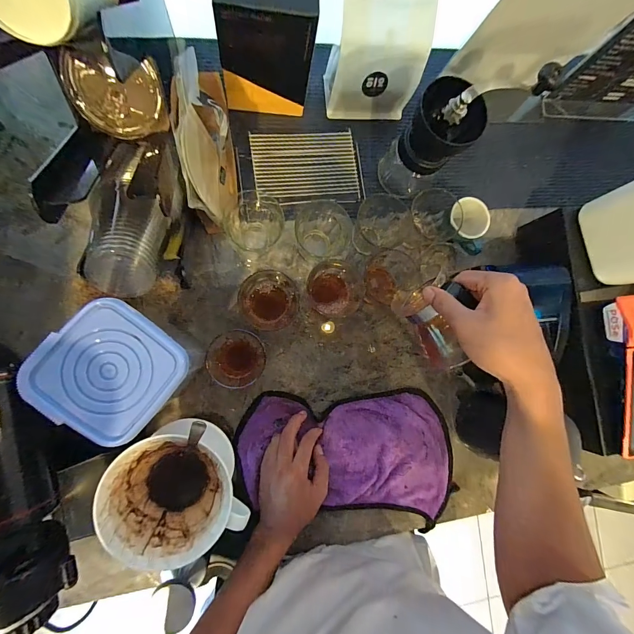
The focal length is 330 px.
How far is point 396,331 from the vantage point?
1.735 feet

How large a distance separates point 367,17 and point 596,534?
7.563 feet

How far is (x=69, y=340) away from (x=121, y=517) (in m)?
0.166

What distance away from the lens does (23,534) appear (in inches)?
10.35

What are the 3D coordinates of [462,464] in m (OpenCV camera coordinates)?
(0.240, 0.243, 0.540)

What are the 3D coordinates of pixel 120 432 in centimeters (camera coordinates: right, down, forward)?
(-16.7, 9.8, 27.8)

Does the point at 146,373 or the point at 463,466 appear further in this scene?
the point at 463,466

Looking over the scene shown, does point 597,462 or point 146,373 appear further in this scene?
point 597,462

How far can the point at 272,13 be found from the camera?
1.199 feet

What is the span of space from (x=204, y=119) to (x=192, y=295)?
249mm

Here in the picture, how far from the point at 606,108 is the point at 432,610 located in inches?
33.67

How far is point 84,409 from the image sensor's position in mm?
279

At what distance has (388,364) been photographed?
521 millimetres

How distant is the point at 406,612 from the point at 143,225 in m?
0.452

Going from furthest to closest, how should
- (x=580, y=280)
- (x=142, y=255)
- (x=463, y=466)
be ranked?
(x=463, y=466)
(x=580, y=280)
(x=142, y=255)

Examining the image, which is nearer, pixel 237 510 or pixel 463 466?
pixel 237 510

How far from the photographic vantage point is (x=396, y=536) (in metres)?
0.502

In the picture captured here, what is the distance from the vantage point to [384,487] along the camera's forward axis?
495 mm

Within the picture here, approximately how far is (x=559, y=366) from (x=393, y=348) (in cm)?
24.9

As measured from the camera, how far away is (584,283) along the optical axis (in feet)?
1.559

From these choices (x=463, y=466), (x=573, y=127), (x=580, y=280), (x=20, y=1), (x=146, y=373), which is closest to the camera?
(x=20, y=1)

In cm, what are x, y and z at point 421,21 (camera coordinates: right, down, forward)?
(13.8, -38.9, 43.1)

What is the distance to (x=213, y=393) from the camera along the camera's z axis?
0.472 m
